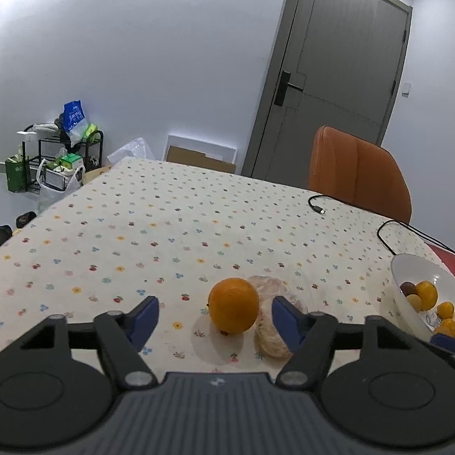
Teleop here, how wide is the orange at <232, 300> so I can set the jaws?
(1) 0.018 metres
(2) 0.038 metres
2
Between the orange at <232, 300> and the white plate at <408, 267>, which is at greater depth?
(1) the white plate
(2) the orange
1
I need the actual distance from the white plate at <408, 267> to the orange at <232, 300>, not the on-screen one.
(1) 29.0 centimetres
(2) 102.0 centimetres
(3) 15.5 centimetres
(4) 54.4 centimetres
1
